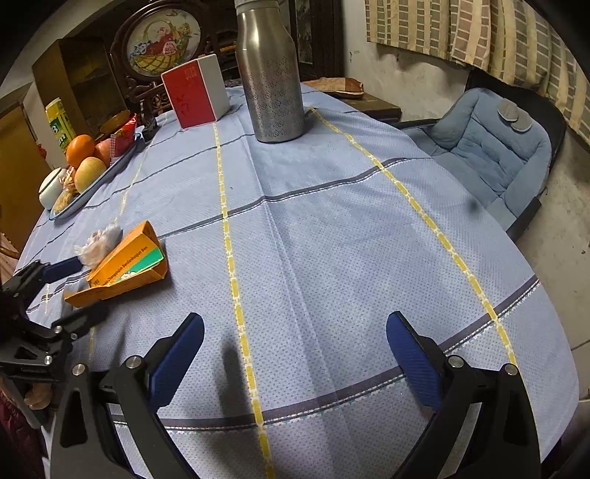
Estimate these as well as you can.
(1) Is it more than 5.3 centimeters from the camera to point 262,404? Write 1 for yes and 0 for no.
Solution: 1
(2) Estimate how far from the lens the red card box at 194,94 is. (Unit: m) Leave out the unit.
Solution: 0.328
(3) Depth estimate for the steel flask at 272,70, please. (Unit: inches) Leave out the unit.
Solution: 7.8
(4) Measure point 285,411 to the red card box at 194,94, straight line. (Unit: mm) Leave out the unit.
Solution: 490
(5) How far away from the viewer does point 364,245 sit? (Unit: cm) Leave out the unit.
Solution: 15.8
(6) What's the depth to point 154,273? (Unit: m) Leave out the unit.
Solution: 0.149
